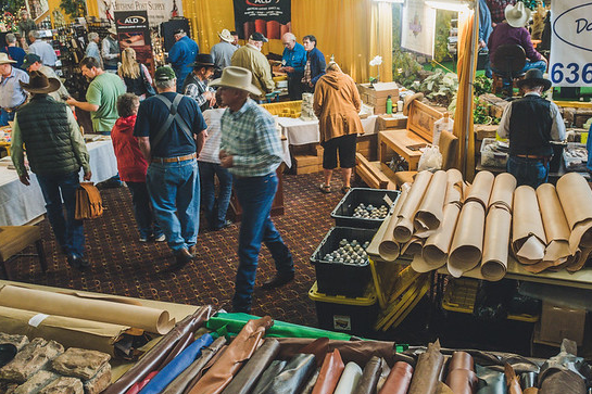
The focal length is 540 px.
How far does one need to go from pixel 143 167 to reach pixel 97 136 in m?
1.79

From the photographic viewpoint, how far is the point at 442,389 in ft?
6.96

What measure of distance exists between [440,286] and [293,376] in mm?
2083

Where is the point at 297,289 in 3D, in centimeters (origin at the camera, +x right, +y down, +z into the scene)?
(2, 82, 486)

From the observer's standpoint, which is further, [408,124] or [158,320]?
[408,124]

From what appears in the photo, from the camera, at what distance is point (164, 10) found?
13.2 meters

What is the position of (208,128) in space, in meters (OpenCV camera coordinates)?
(-0.91, -0.71, 5.72)

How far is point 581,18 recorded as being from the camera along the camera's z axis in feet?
14.1

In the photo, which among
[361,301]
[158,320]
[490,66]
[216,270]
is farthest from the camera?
[490,66]

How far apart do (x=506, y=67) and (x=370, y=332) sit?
417 cm

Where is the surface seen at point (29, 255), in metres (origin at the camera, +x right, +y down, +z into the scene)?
(-2.54, 0.56, 5.45)

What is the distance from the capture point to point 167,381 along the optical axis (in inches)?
95.6

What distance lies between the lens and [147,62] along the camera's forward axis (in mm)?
11930

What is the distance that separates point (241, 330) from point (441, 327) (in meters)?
1.95

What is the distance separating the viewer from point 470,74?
15.9ft

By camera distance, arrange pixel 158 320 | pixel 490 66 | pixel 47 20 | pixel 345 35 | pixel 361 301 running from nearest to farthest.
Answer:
pixel 158 320 → pixel 361 301 → pixel 490 66 → pixel 345 35 → pixel 47 20

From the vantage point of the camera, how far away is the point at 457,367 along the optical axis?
2.28 metres

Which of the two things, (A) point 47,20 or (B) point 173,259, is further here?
(A) point 47,20

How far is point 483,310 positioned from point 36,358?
9.24 ft

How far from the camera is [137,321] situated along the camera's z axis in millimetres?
2783

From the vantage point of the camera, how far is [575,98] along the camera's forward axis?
28.4 ft

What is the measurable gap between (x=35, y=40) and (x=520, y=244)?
36.3 ft

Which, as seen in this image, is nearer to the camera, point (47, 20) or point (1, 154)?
point (1, 154)
